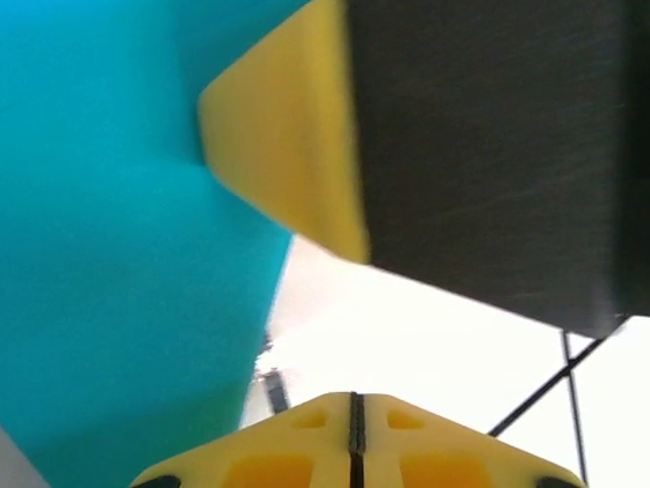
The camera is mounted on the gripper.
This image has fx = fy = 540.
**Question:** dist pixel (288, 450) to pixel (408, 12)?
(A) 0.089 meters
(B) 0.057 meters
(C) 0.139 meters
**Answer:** (B) 0.057 meters

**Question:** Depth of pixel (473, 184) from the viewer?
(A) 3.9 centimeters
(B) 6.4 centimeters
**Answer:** (B) 6.4 centimeters

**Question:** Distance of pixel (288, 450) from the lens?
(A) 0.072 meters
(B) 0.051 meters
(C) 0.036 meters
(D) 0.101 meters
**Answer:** (A) 0.072 meters

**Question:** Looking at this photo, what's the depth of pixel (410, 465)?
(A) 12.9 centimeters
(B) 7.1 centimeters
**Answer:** (B) 7.1 centimeters

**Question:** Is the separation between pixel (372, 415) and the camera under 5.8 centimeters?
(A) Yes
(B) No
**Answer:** (B) No

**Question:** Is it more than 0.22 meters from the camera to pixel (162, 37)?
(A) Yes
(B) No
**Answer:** (B) No

